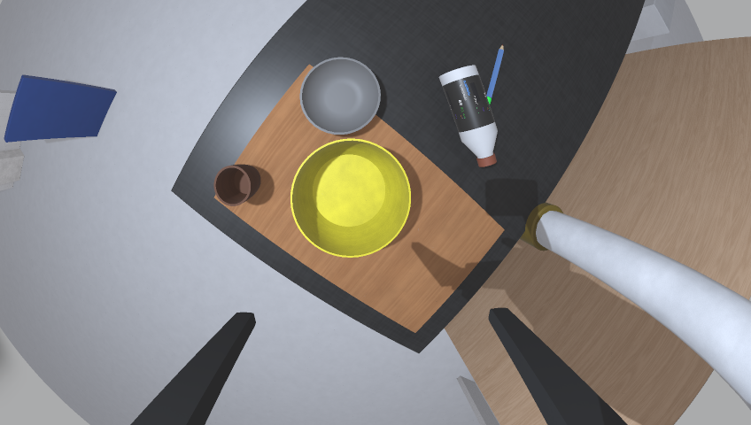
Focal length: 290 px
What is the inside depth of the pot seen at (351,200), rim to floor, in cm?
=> 7.4
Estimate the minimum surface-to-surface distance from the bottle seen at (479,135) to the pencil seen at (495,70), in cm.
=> 1.8
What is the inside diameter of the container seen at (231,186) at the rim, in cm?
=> 4.8
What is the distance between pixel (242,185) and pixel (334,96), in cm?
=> 19.0
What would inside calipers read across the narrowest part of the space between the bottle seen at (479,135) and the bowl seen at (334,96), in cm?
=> 9.2
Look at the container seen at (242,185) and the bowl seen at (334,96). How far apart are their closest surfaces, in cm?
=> 10.3
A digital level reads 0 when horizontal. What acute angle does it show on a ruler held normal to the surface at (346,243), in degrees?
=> 12
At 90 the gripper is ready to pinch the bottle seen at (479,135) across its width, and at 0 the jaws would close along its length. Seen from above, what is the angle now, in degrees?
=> 70
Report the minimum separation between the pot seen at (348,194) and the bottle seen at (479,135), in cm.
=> 11.1
